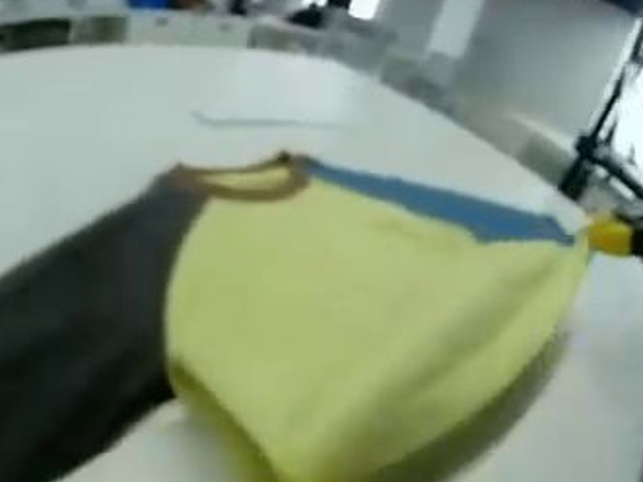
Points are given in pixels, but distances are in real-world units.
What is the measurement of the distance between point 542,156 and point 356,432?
242.7 cm

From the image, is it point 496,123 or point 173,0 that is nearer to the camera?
point 173,0

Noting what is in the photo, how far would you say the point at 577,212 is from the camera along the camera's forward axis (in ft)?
2.520

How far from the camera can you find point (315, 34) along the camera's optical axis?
8.383 feet

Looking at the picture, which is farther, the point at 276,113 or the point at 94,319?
the point at 276,113

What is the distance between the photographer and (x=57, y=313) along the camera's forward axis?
0.609ft

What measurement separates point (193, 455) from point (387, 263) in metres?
0.213

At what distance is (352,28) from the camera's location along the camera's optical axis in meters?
2.625

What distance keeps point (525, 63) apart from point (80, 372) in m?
5.265

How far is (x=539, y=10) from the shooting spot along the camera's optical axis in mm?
3898

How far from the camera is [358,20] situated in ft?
8.609

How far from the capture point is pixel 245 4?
233.7 centimetres

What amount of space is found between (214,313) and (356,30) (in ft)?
9.369

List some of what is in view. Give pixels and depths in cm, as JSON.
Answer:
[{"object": "soft yellow garment", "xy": [356, 319], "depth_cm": 24.7}]

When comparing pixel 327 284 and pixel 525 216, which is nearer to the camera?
pixel 327 284

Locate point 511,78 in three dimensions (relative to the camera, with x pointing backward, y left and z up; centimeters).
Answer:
(-434.7, -226.9, 203.2)

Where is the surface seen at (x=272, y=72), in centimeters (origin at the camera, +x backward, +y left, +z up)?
(-85.5, 9.9, 37.3)

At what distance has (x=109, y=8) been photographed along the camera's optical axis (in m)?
1.809
